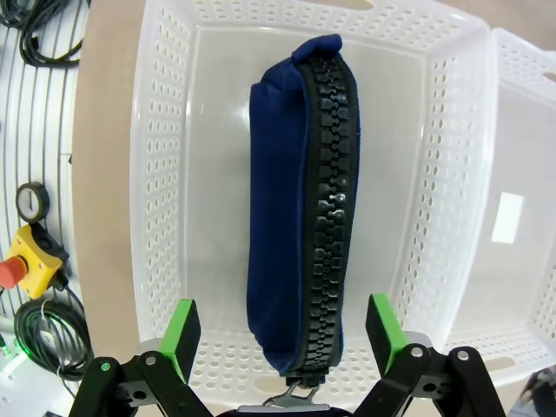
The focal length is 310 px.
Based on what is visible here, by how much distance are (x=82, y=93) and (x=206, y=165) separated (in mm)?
130

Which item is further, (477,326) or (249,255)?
(477,326)

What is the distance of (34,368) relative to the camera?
38.3 cm

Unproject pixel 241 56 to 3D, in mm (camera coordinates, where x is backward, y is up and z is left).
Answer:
(-216, 119, 28)

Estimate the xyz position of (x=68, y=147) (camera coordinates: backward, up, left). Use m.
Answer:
(-0.354, 0.092, 0.284)

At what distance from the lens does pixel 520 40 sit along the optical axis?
0.149 metres

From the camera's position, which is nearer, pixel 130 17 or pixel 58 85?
pixel 130 17

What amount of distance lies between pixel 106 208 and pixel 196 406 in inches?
8.54

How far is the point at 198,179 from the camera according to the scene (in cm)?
23.8

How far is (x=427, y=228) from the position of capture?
0.227 metres

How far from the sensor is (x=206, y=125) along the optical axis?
8.99 inches

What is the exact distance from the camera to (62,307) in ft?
1.308

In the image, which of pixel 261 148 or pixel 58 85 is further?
pixel 58 85

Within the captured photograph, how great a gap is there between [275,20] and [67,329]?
0.509m

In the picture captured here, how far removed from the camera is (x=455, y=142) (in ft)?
0.642

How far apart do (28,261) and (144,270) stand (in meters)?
0.301

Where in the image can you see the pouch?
[295, 200]

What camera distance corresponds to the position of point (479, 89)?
0.545 ft
